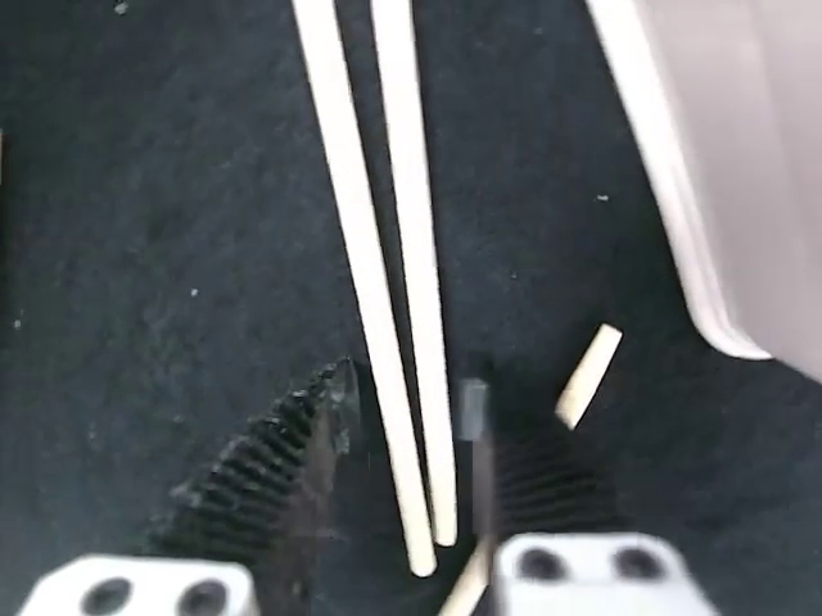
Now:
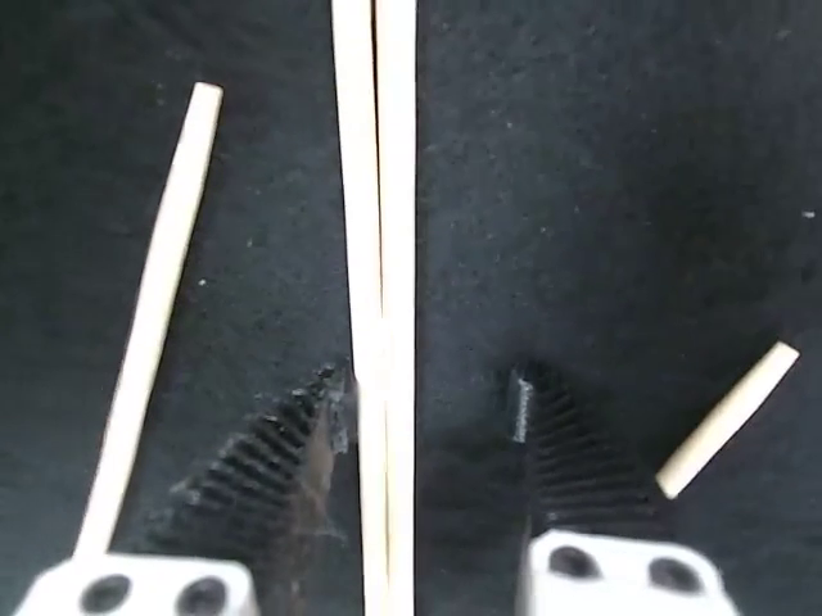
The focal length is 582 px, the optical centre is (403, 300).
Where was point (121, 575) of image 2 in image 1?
on the gripper
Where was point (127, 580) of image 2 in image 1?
on the gripper
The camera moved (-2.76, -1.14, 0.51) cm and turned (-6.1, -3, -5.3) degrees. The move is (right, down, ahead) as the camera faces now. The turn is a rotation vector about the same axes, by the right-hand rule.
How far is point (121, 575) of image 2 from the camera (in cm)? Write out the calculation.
In image 1: it moves with the camera, so can't triangulate
Depth by eye ≈ 7.6 cm
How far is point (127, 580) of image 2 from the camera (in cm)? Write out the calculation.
In image 1: it moves with the camera, so can't triangulate
Depth by eye ≈ 7.6 cm
